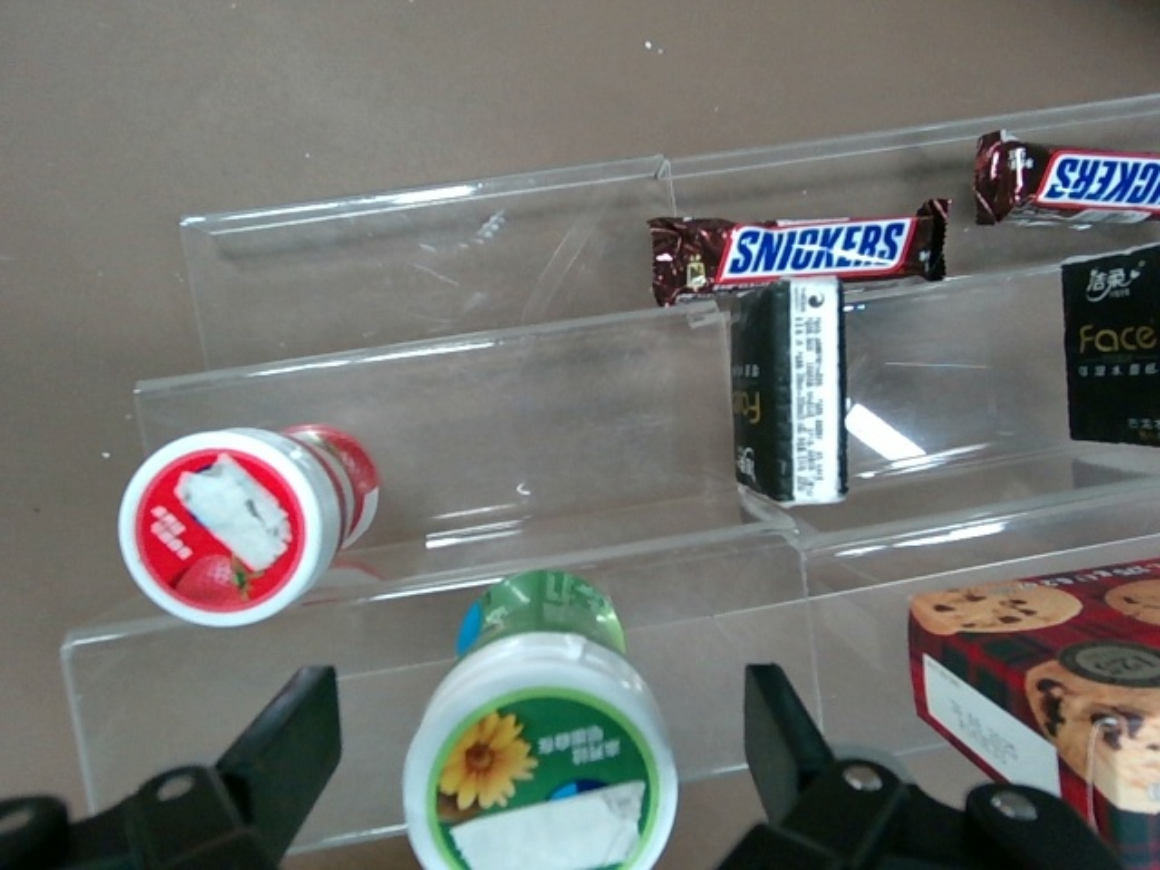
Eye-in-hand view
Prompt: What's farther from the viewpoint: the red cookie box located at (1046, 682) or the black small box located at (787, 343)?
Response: The black small box is further.

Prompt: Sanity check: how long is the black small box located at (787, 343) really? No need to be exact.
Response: Somewhere around 7 cm.

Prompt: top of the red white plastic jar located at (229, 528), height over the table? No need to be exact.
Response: Its top is 17 cm up.

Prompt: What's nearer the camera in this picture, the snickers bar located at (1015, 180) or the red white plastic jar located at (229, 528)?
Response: the red white plastic jar

